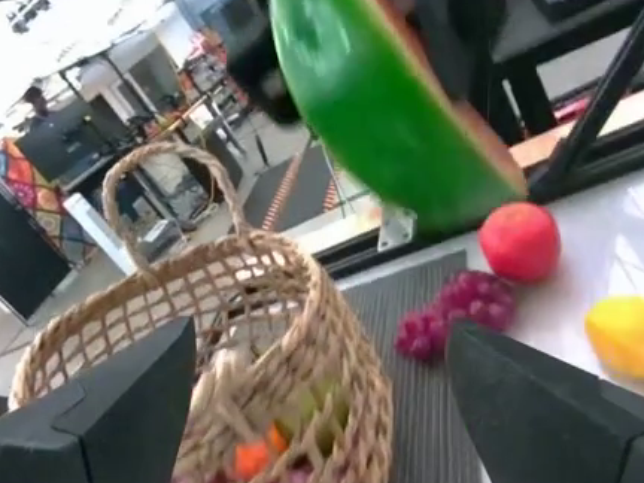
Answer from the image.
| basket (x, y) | 231,370 |
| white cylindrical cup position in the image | Not in this picture |
